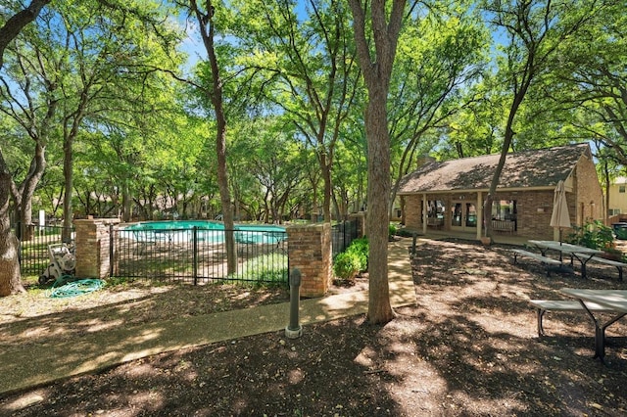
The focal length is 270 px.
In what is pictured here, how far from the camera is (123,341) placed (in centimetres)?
384

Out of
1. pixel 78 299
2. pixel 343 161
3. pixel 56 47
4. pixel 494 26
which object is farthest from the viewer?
pixel 343 161

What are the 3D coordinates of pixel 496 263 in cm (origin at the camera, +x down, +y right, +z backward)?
(179, 592, -890)

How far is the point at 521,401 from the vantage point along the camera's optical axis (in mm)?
2635

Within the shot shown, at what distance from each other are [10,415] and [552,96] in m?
18.6

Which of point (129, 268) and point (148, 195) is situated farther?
point (148, 195)

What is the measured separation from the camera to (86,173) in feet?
76.7

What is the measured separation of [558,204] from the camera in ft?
27.6

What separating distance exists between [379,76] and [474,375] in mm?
3973

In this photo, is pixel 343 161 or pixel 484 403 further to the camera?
pixel 343 161

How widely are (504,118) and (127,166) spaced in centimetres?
2271

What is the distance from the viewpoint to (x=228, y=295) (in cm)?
584

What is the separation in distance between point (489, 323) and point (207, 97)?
31.5 feet

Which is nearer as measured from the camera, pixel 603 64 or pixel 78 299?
pixel 78 299

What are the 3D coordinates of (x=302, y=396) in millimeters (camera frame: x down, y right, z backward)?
(1883, -113, -2740)

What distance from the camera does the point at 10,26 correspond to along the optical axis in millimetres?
5227

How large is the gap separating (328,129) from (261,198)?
699 inches

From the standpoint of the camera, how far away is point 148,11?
28.2 feet

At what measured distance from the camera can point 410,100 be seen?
44.8 feet

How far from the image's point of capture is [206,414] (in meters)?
2.50

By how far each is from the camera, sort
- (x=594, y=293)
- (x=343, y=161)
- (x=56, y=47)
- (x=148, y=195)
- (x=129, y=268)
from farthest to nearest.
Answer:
(x=148, y=195) > (x=343, y=161) > (x=56, y=47) > (x=129, y=268) > (x=594, y=293)

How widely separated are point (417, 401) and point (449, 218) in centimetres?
1756

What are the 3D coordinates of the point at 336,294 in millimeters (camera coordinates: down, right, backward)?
(1796, 482, -5750)
